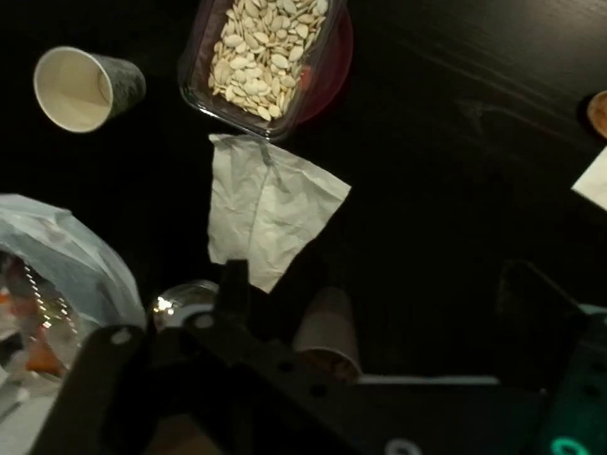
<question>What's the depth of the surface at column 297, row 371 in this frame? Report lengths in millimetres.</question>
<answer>Somewhere near 90mm.</answer>
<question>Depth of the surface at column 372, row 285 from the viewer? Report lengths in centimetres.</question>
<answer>Somewhere near 64.8cm.</answer>
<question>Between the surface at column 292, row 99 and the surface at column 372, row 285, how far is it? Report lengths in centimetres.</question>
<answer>That's roughly 27.7cm.</answer>
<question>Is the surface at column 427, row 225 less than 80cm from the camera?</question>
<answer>yes</answer>
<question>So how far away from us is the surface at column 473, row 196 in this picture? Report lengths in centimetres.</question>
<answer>I'd estimate 58.9cm.</answer>
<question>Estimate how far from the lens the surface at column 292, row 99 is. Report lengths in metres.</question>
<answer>It's about 0.538m away.</answer>
